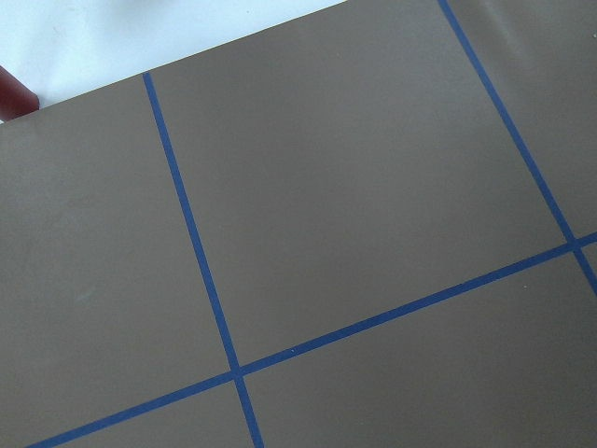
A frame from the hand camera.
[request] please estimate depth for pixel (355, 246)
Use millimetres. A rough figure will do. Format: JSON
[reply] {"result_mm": 498}
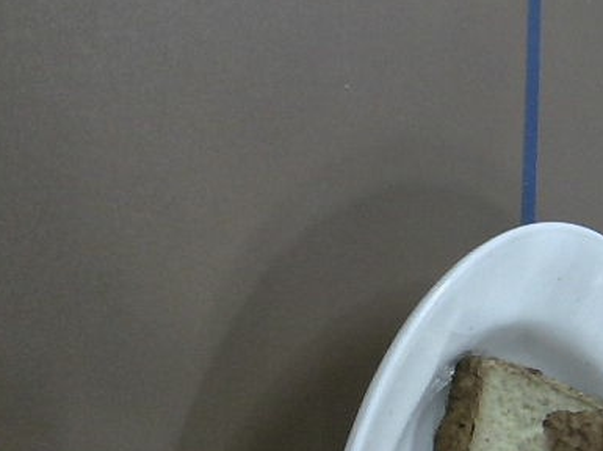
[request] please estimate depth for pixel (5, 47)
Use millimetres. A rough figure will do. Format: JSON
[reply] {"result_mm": 153}
